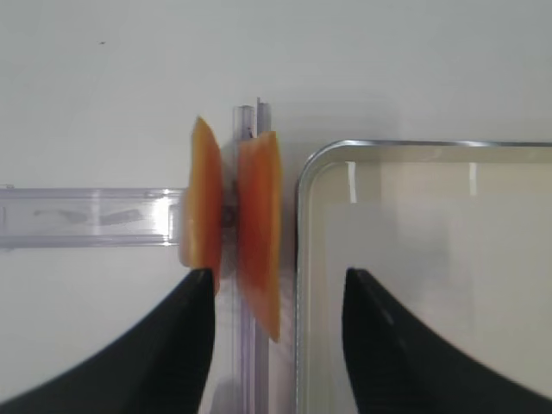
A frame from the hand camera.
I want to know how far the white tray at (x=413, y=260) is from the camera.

roughly 26.2 centimeters

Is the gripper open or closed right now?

It's open.

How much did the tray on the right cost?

The photo doesn't show what the tray cost, so I can't tell.

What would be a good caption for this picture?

Two dark gripper fingers near a pair of orange pieces, clear plastic strips and a pale tray on a white surface.

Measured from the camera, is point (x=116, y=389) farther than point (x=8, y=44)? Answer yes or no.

no

